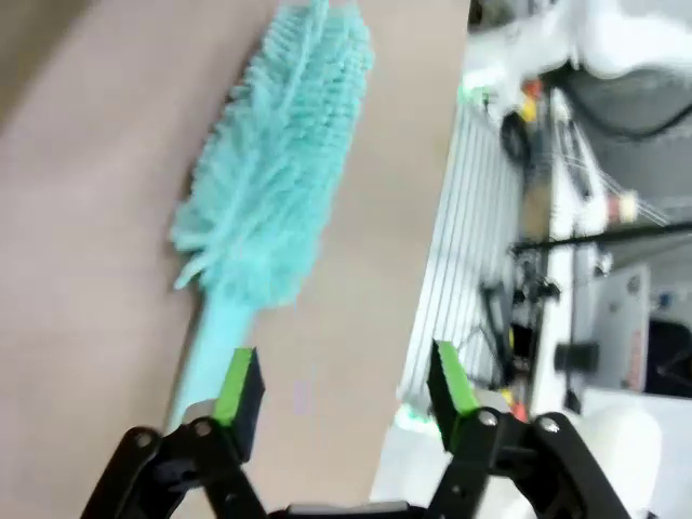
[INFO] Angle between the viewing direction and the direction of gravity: 41 deg
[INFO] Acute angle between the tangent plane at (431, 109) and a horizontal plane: 0 deg
